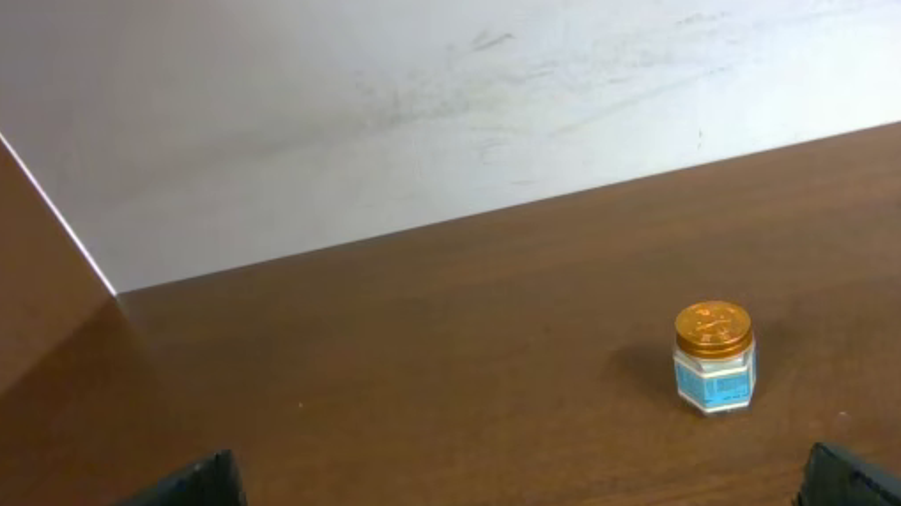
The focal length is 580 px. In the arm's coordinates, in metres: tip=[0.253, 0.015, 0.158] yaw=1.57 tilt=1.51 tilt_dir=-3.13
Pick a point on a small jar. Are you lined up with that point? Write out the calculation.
Small jar: at (716, 375)
Going straight down, the gripper lands: below the picture
Gap right in the picture: about 0.070 m
Gap up in the picture: about 0.169 m
Picture right, in the arm's axes = (cos(yaw), sin(yaw)) = (cos(1.57), sin(1.57)) = (0.001, 1.000)
Picture up, in the arm's axes = (-sin(yaw), cos(yaw)) = (-1.000, 0.001)
Move = gap right * picture right + gap up * picture up = 0.070 * (0.001, 1.000) + 0.169 * (-1.000, 0.001) = (-0.169, 0.070) m
Goal = tip + move = (0.253, 0.015) + (-0.169, 0.070) = (0.084, 0.085) m
Length of the move = sqrt((-0.169)^2 + 0.070^2) = 0.183 m
Lined up (within 0.02 m)? 0.183 >= 0.02, so no
